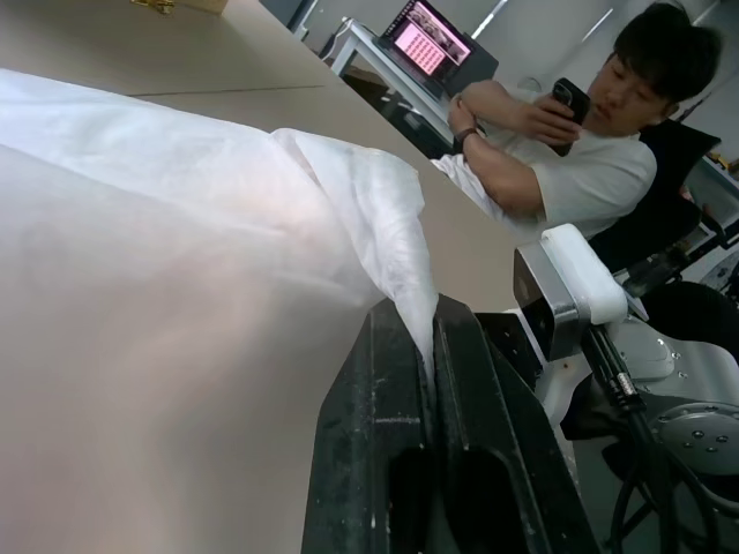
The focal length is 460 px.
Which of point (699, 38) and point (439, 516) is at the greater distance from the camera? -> point (699, 38)
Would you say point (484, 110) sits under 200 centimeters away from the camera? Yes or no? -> yes
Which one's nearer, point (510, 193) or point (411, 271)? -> point (411, 271)
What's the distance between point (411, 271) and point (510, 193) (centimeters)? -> about 90.8 centimeters
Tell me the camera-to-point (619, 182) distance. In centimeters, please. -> about 92.1 centimeters
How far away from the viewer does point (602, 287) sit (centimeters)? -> about 14.8 centimeters
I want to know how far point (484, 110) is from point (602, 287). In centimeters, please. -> about 88.4 centimeters
